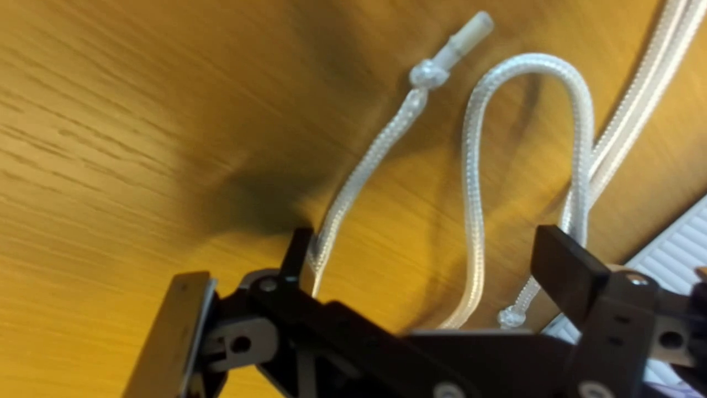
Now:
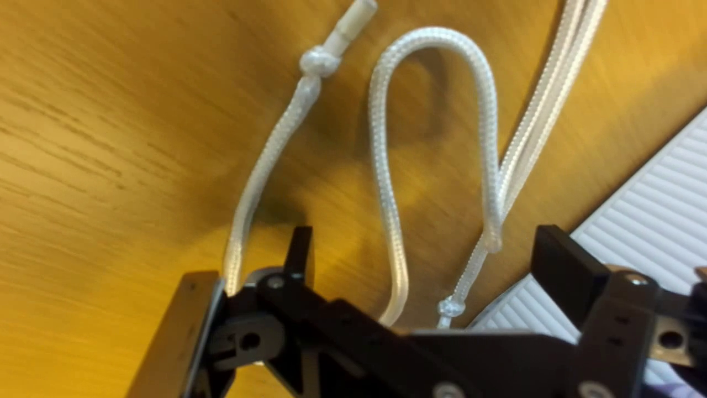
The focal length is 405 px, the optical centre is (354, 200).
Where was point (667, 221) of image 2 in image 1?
out of view
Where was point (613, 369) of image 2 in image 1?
on the gripper
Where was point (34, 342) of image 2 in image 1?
hidden
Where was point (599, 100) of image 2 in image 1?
[690, 116]
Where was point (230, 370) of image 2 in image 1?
on the gripper
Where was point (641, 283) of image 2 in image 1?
on the gripper
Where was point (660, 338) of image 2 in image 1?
on the gripper
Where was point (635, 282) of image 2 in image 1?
on the gripper
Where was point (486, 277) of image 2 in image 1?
hidden
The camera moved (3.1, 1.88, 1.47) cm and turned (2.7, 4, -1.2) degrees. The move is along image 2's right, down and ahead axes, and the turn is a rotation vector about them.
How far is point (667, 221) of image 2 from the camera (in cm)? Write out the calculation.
Same point in image 1: out of view, so can't triangulate
Depth ≈ 19.2 cm
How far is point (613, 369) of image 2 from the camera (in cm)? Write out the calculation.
Same point in image 1: it moves with the camera, so can't triangulate
Depth ≈ 7.4 cm
